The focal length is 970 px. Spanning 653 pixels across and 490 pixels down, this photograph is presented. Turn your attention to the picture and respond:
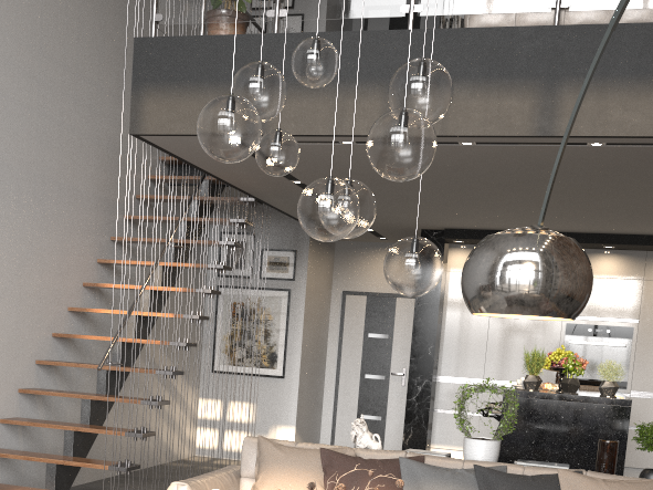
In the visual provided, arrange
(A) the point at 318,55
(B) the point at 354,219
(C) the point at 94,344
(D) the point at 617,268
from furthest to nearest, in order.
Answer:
(D) the point at 617,268 > (C) the point at 94,344 > (B) the point at 354,219 > (A) the point at 318,55

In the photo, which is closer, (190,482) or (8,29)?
(190,482)

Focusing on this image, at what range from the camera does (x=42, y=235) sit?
7.66 meters

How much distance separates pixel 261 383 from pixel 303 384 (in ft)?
1.58

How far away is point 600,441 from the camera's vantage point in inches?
216

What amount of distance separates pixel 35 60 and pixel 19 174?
88 centimetres

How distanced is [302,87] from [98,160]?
2981mm

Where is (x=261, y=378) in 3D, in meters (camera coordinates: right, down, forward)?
(-0.73, 1.49, 10.87)

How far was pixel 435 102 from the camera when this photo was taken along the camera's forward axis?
3.68 metres

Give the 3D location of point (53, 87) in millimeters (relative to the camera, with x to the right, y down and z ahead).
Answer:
(-2132, -1201, 7846)

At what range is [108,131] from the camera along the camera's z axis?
28.8 ft

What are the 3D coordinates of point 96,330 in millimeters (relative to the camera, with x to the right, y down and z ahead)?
(-2040, 734, 8541)

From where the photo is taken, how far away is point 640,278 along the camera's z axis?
33.3ft

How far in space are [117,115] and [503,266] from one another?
277 inches

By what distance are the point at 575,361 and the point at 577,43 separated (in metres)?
2.48

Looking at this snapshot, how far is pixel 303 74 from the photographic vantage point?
354 centimetres

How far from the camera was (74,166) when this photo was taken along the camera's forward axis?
321 inches

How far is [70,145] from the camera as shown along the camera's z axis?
8096mm

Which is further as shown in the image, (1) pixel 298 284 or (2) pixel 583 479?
(1) pixel 298 284

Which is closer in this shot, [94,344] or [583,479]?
[583,479]

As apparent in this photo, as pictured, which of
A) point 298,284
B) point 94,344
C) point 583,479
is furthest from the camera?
point 298,284

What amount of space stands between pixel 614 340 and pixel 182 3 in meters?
5.82

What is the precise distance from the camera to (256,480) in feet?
17.4
